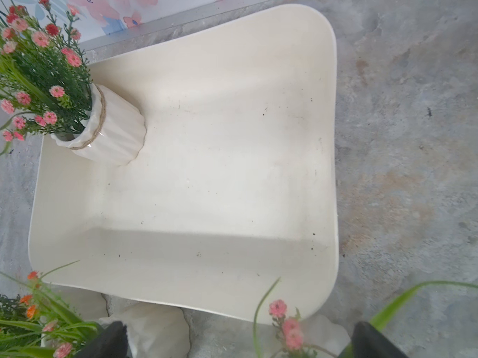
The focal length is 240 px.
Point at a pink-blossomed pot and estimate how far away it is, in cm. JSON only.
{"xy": [111, 140], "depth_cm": 29.8}
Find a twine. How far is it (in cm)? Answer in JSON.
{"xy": [104, 106], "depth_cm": 27.8}
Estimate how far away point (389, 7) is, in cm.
25.5
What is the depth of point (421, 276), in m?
0.213
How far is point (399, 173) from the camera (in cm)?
23.0
